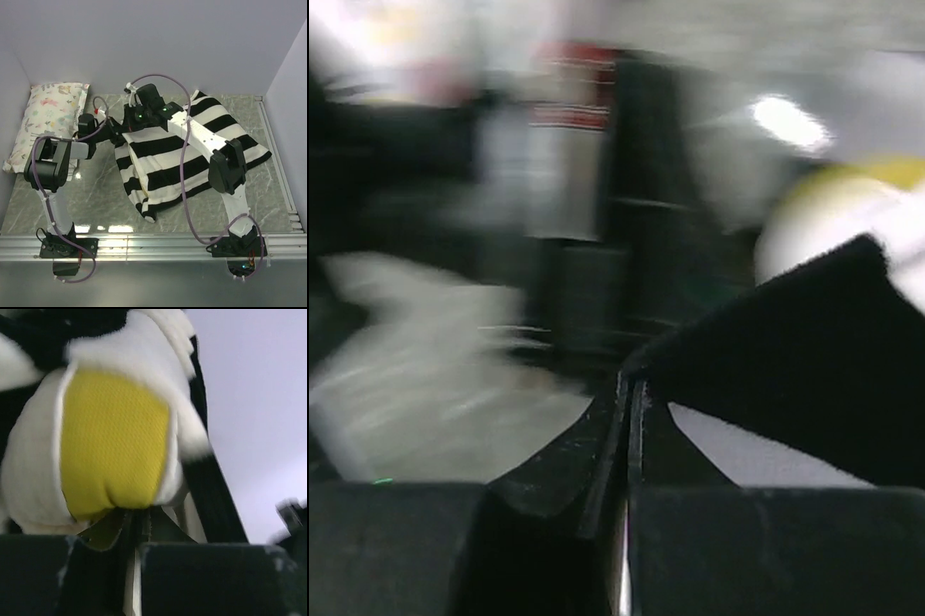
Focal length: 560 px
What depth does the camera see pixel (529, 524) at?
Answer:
4.3cm, roughly.
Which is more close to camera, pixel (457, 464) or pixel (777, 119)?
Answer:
Pixel (777, 119), it seems.
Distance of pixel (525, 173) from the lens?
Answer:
Looks like 15.5cm.
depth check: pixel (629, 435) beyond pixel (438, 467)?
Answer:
Nope
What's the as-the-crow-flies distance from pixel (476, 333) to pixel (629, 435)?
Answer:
Approximately 32.7cm.
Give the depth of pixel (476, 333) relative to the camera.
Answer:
Looks like 41.1cm.
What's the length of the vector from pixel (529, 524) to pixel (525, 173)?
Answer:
Somewhere around 12.5cm.
